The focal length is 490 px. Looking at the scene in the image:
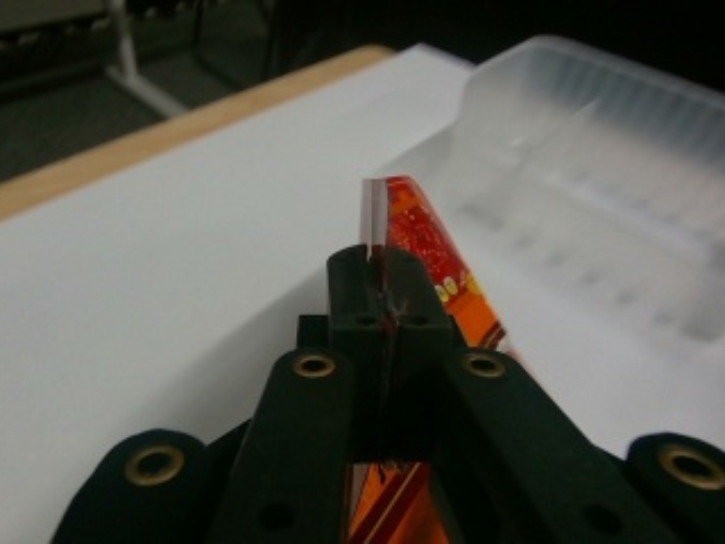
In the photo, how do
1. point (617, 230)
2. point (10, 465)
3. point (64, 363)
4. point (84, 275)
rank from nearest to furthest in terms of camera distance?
1. point (10, 465)
2. point (64, 363)
3. point (84, 275)
4. point (617, 230)

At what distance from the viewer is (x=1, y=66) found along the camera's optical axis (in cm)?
165.6

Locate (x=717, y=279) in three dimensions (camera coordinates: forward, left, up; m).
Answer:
(0.302, -0.206, -0.005)

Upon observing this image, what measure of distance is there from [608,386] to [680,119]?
227mm

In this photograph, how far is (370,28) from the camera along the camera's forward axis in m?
1.441

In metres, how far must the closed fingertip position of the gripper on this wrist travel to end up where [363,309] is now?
0.028

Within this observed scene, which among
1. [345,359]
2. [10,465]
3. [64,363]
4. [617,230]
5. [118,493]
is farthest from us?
[617,230]

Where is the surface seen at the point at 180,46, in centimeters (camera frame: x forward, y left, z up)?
(195.8, 75.0, 92.6)

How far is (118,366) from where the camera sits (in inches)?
9.82

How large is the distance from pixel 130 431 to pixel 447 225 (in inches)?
9.99

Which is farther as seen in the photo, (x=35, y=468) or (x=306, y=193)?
(x=306, y=193)

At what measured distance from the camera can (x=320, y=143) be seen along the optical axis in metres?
0.425

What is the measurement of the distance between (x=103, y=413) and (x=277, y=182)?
21.2 centimetres

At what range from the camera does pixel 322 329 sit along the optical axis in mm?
92

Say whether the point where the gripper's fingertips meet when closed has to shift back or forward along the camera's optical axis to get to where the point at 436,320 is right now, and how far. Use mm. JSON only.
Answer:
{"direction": "back", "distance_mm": 34}

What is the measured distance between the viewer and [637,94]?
39.6 cm

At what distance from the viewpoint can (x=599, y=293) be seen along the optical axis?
0.346 m

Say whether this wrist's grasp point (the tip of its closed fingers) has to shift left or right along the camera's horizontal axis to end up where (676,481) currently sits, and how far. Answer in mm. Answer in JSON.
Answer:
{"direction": "right", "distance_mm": 34}

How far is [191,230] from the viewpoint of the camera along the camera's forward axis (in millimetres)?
328

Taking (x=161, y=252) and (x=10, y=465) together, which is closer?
(x=10, y=465)

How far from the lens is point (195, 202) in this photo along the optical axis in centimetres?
34.8

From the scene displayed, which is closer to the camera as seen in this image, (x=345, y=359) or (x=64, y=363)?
(x=345, y=359)

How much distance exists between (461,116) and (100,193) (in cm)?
26.5

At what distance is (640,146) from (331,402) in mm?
432

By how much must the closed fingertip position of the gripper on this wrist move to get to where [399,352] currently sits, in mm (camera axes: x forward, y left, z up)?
(-35, -5, -5)

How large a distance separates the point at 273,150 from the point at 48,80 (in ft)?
5.613

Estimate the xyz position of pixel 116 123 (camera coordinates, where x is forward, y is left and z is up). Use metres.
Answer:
(1.526, 0.795, 0.480)
